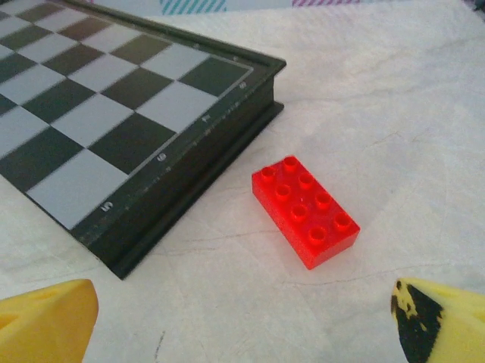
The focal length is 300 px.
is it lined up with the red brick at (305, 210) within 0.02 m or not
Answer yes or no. no
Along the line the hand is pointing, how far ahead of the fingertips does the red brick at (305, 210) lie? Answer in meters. 0.07
